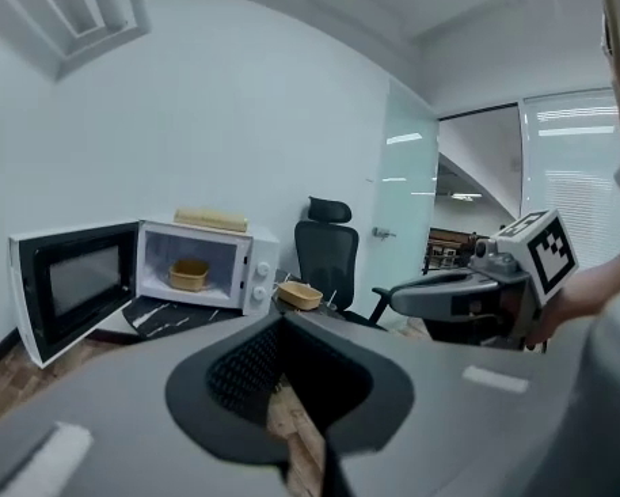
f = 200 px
Q1. Depth ordering question: point (407, 140) in front of point (133, 317) relative to the camera? Return a boolean.
A1. False

Q2. From the viewpoint of this shot, is point (310, 243) under 100in away? Return a boolean.
A2. True

Q3. What's the distance from my viewpoint to point (265, 144)?
A3. About 43.4in

